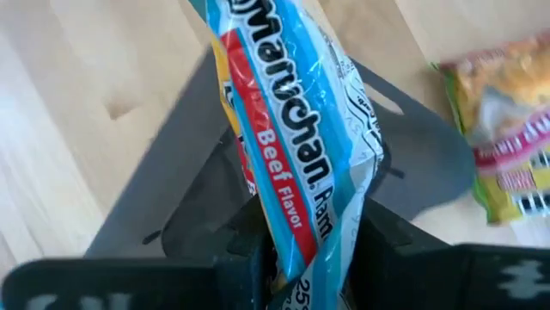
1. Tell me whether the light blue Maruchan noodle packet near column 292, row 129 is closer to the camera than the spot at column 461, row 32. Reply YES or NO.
YES
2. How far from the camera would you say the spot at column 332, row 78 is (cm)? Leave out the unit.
7.1
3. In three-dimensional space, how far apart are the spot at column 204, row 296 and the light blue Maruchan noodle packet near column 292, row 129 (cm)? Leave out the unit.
4.3
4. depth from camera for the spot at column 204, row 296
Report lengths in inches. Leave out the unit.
1.5
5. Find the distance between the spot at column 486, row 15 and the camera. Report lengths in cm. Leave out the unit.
19.4
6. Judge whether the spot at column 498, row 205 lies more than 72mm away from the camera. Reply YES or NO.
YES
